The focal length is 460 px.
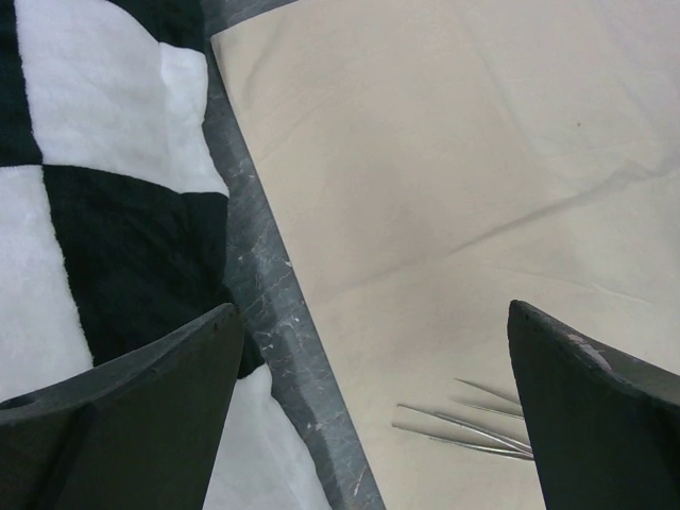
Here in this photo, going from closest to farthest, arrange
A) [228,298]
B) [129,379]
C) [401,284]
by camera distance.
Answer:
[129,379] → [228,298] → [401,284]

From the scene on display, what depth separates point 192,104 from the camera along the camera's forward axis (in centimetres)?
39.9

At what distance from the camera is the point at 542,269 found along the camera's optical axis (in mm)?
391

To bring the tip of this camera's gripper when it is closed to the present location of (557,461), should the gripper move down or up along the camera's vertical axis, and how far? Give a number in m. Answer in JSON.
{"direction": "down", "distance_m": 0.030}

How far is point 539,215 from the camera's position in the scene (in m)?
0.401

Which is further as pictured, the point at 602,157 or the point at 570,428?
the point at 602,157

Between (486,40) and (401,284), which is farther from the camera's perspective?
(486,40)

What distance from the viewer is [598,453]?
0.273 ft

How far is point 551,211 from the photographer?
1.315 feet

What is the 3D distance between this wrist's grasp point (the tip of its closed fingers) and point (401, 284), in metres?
0.255

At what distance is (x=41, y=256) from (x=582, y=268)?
0.393m

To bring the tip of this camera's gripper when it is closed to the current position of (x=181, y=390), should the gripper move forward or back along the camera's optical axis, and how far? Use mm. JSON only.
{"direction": "back", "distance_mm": 44}

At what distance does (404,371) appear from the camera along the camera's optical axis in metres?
0.385

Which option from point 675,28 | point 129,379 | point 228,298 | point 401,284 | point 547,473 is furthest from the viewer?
point 675,28

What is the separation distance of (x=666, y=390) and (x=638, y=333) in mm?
364

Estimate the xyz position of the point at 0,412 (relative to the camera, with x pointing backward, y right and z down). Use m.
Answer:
(-0.073, -0.051, 0.024)

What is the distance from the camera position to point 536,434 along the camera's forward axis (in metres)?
0.119

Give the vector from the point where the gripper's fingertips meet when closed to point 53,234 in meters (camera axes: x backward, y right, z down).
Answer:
(-0.109, -0.163, -0.030)

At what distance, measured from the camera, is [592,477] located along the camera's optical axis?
86 millimetres

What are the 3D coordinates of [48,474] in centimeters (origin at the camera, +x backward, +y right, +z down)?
(-6.5, -3.9, 3.0)

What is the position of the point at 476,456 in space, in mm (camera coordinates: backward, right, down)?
(-365, 112, 165)

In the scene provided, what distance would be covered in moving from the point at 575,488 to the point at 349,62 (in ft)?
1.417

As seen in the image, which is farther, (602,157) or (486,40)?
(486,40)

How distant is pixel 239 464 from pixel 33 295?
0.148 metres

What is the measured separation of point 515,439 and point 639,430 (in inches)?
13.14

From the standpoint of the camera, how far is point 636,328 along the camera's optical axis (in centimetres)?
37.3

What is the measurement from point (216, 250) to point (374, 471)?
0.218m
